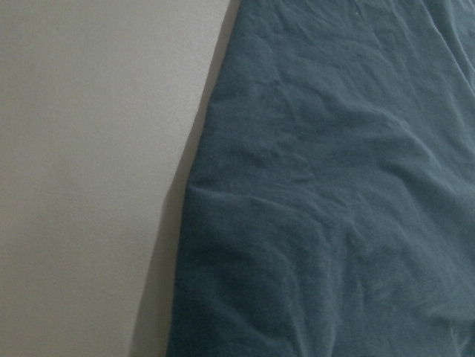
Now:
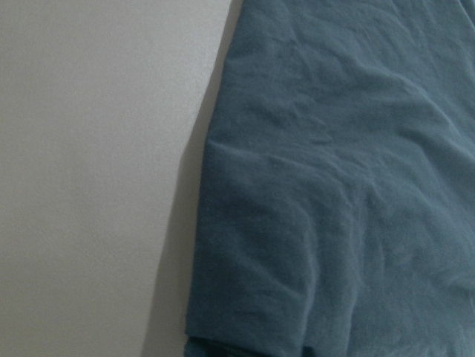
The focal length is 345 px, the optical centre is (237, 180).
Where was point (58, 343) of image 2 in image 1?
out of view
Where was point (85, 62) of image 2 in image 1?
[70, 112]
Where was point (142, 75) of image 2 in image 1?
[126, 121]
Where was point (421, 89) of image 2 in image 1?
[403, 123]
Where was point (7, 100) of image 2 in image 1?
out of view
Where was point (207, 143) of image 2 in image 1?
[188, 188]
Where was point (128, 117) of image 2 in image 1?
[110, 163]
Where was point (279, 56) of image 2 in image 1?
[262, 96]
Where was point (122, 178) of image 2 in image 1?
[104, 225]
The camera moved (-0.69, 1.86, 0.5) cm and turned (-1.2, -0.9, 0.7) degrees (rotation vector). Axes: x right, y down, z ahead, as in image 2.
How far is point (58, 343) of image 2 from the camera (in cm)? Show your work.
In image 1: out of view, so can't triangulate
Estimated depth ≈ 13.3 cm
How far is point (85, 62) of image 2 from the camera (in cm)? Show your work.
In image 1: (70, 112)
Lens distortion: small
With the camera's turn undone = (70, 112) rotated by (1.2, 0.9, -0.7) degrees = (75, 107)
Shift in y = 107 - 62 = 45 px
Pixels from centre = 107 - 180 = -73 px
Depth = (focal length × move down - pixels from centre × move ahead) / shift = (345 × 1.86 - (-73) × 0.5) / 45 = (641.7 - (-36.5)) / 45 = 678.2 / 45 = 15.1 cm
